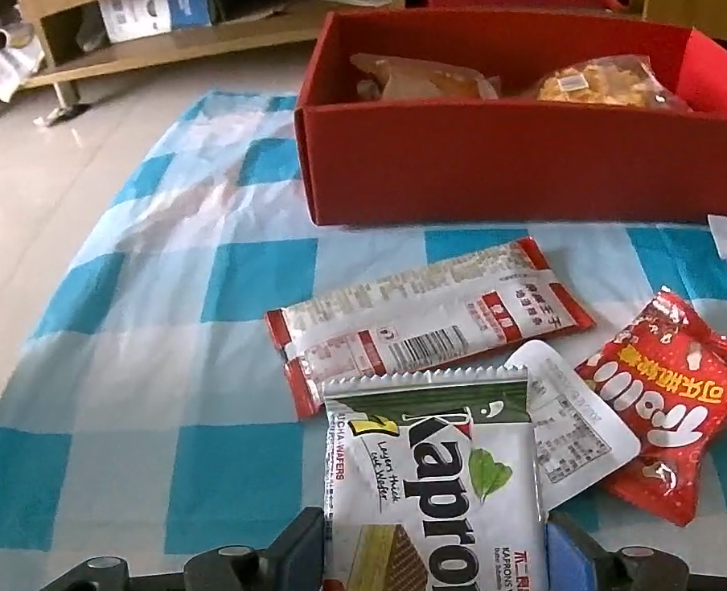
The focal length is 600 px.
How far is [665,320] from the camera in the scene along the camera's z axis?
23.7cm

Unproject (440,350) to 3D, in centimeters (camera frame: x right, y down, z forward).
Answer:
(3.1, 2.2, 24.1)

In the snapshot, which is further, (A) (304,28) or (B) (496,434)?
(A) (304,28)

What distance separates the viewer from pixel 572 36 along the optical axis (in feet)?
1.291

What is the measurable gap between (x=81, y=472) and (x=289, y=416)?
0.095 meters

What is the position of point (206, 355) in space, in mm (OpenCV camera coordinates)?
(-71, 25, 263)

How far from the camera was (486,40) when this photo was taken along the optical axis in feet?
1.309

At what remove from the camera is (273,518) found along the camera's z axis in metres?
0.207

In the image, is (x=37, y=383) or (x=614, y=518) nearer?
(x=614, y=518)

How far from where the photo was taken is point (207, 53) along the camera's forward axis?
95.0 centimetres

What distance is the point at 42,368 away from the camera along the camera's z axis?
0.267 metres

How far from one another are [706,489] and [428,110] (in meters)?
0.197

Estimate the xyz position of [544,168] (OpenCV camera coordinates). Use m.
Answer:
(0.085, -0.063, 0.276)

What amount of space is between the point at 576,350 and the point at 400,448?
13.0cm

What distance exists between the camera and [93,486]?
0.729 ft

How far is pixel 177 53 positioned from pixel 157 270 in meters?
0.810

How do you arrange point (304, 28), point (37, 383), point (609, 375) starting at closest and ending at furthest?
1. point (609, 375)
2. point (37, 383)
3. point (304, 28)

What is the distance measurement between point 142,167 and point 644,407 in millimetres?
341

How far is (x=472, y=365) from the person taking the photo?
0.243 m

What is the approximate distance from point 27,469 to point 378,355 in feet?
0.540

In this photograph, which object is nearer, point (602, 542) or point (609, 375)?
point (602, 542)

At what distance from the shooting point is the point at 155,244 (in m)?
0.320

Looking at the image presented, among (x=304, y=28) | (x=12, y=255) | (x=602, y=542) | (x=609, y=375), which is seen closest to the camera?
(x=602, y=542)
